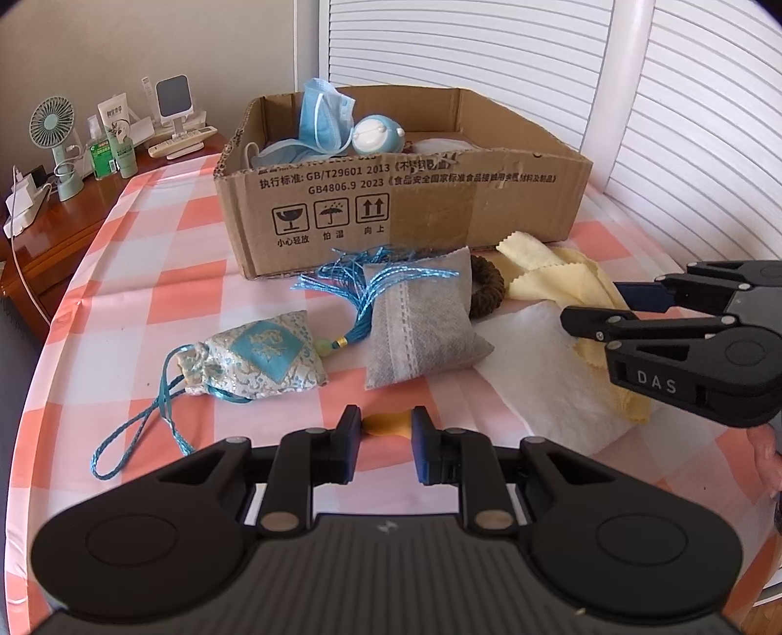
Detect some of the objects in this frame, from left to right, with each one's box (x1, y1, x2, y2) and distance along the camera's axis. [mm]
patterned fabric sachet: [90, 311, 327, 480]; 159 mm
cardboard box: [214, 85, 591, 278]; 196 mm
blue face mask: [245, 78, 355, 169]; 283 mm
blue and white ball: [352, 115, 405, 155]; 280 mm
gray fabric pouch: [365, 248, 494, 389]; 176 mm
brown hair tie: [469, 254, 505, 319]; 210 mm
white cloth: [475, 301, 633, 456]; 184 mm

